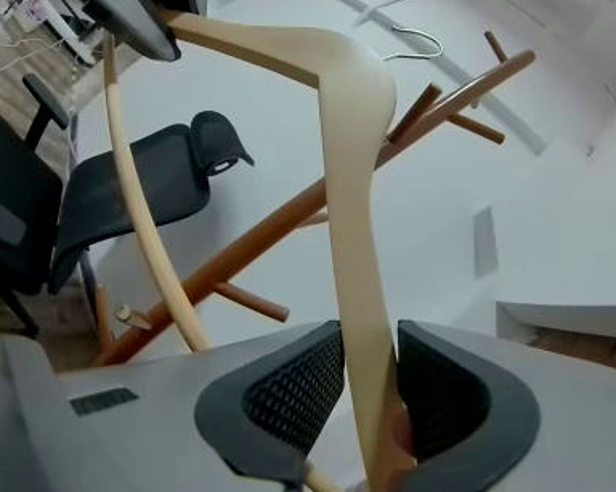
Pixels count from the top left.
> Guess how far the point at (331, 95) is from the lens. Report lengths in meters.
Approx. 0.113 m
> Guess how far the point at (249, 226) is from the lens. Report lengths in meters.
Approx. 0.904 m
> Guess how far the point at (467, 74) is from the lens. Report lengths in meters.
Approx. 0.765 m
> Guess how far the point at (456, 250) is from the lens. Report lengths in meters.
Approx. 0.731 m
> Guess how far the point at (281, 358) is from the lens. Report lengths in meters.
Approx. 0.083 m
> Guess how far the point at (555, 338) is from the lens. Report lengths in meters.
Approx. 0.398 m
